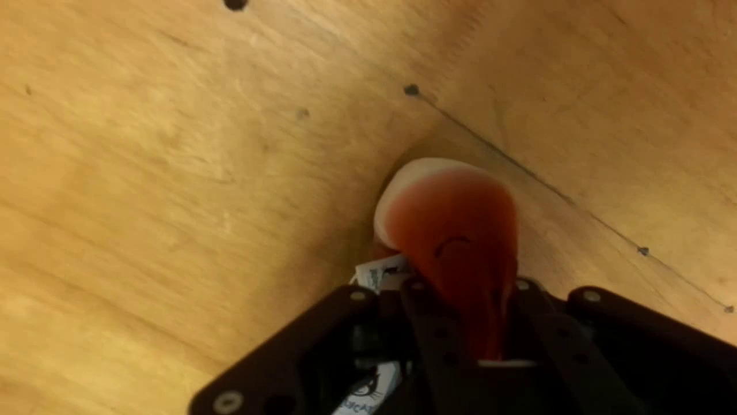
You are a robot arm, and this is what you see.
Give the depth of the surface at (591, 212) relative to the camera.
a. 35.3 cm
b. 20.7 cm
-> b
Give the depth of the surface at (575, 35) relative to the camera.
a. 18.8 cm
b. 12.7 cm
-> a
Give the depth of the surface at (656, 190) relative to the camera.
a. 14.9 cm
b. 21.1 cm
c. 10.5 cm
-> b
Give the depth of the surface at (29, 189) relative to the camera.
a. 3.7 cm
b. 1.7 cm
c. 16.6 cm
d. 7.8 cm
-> c
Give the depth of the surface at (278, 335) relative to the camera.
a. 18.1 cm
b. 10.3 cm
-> b
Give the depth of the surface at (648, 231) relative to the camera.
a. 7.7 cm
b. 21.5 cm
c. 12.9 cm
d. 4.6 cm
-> b
